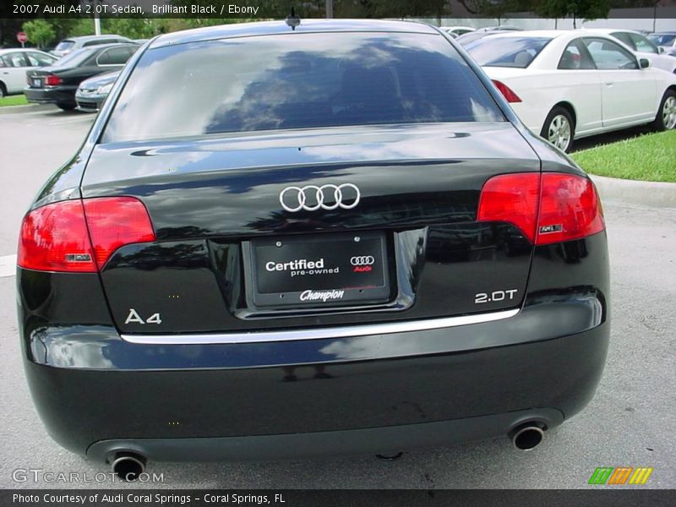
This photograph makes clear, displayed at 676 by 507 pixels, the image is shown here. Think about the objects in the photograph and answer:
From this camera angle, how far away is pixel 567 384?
2418 mm

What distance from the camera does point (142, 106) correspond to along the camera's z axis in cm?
299

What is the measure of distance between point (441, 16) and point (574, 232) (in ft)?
202

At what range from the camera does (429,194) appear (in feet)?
7.36

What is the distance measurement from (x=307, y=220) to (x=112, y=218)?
1.90 feet

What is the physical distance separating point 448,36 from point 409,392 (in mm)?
1973

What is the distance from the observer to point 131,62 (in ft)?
11.0

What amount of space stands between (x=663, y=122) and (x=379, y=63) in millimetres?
8929

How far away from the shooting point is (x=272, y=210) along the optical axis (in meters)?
2.19

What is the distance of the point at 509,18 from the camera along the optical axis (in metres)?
55.6

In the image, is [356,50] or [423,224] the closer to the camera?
[423,224]

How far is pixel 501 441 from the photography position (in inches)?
122

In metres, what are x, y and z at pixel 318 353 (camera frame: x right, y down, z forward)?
(-0.06, 0.29, 2.20)

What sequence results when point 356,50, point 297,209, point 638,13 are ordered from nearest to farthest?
1. point 297,209
2. point 356,50
3. point 638,13

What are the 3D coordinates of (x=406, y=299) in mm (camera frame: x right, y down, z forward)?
(208, 139, 2266)

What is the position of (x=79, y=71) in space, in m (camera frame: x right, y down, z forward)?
(-6.49, -4.56, 18.84)

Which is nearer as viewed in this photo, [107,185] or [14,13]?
[107,185]

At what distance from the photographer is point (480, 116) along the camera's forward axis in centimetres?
293

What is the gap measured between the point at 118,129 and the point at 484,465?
1.92 metres

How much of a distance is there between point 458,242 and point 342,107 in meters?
0.90

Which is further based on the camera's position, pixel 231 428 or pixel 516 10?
pixel 516 10

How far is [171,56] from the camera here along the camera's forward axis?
3291 millimetres

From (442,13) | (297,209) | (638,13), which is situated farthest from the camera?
(442,13)
